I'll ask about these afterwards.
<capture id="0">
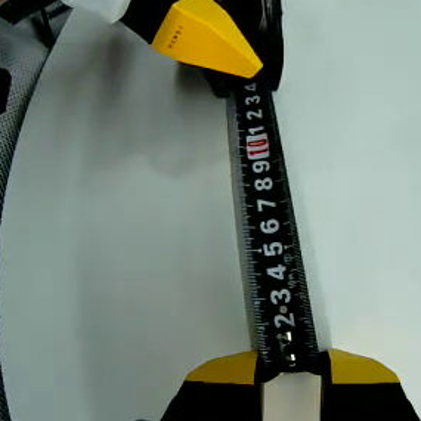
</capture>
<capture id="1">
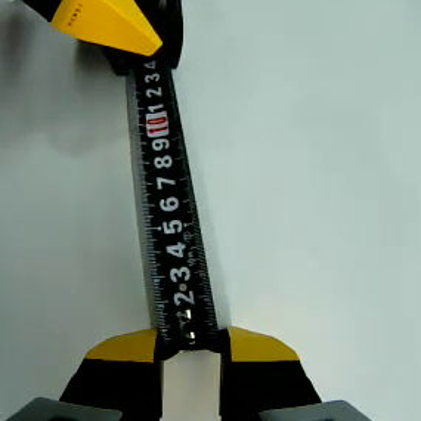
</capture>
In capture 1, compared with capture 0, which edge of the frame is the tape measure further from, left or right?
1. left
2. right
2. right
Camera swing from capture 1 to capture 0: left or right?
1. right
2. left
2. left
